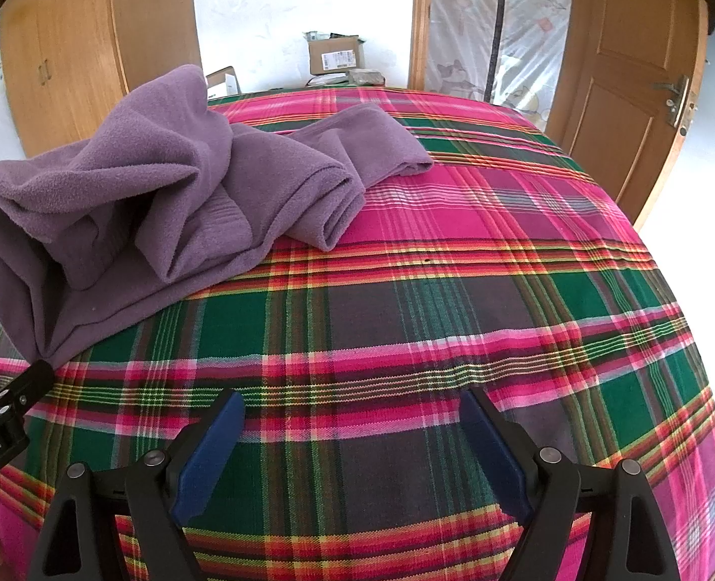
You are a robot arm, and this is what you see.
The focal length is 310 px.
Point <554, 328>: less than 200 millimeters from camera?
yes

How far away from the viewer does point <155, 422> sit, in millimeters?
106 millimeters, roughly.

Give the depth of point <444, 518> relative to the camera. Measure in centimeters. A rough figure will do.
9 centimeters.

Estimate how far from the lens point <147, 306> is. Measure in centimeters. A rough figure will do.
About 14 centimeters from the camera.

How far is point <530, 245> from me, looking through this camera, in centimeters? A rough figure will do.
Roughly 18 centimeters from the viewpoint.

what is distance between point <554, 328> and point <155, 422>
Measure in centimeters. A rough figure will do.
I get 20 centimeters.

